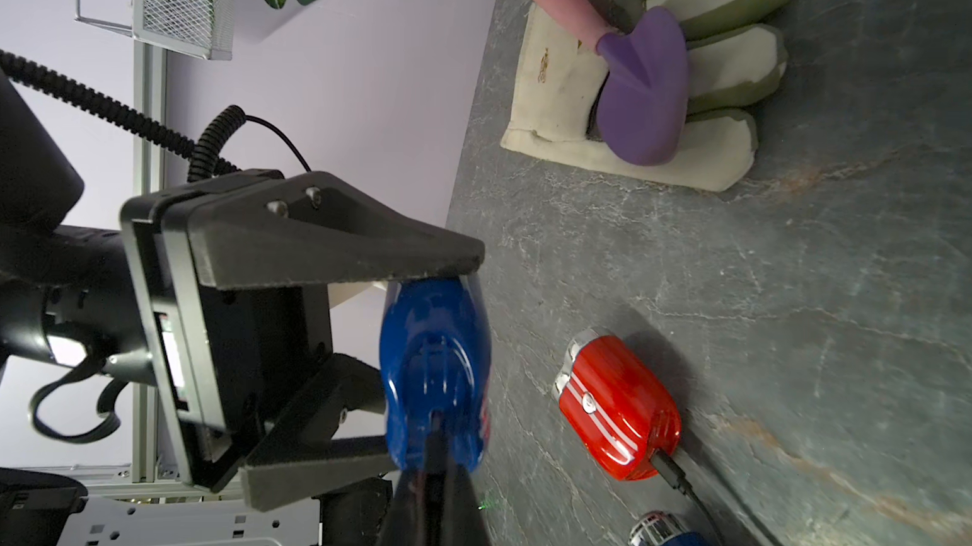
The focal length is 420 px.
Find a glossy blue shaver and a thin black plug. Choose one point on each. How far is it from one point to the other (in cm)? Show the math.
Glossy blue shaver: pixel (434, 356), depth ≈ 11.6 cm
Thin black plug: pixel (434, 460), depth ≈ 9.8 cm
Offset across the image ≈ 1.8 cm
Depth offset = 11.6 − 9.8 = 1.8 cm
Distance = √(offset across the image² + depth offset²) = √(1.8² + 1.8²) = 2.5 cm
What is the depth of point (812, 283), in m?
0.17
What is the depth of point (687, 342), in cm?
21.5
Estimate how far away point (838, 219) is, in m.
0.16
